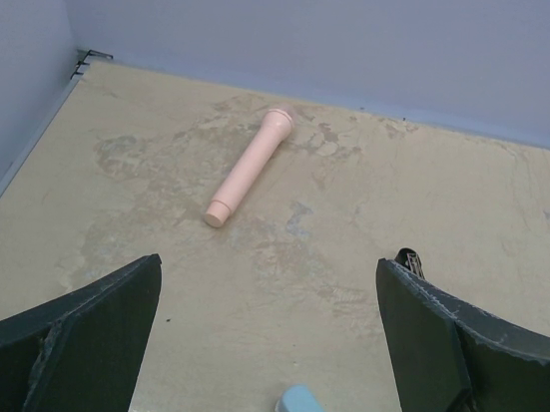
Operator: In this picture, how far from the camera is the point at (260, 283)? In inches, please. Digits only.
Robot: 17.3
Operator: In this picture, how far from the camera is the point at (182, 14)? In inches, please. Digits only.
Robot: 24.0
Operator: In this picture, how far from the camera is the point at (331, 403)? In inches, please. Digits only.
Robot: 14.7
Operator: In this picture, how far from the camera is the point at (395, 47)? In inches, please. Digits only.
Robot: 24.7
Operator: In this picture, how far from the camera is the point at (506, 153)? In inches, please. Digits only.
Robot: 27.3
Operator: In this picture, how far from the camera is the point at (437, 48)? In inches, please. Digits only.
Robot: 24.5
